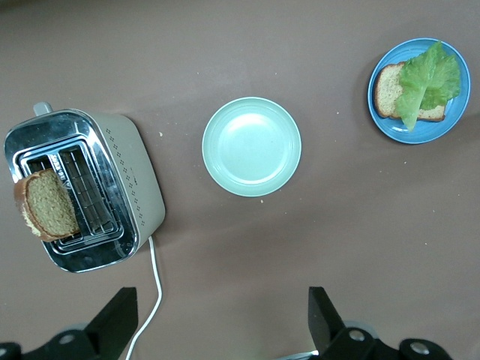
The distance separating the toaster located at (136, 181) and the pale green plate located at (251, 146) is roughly 9.3 in.
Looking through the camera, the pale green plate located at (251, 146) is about 23.6 in away.
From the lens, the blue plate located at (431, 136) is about 22.8 in away.
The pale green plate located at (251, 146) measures 7.9 in across.
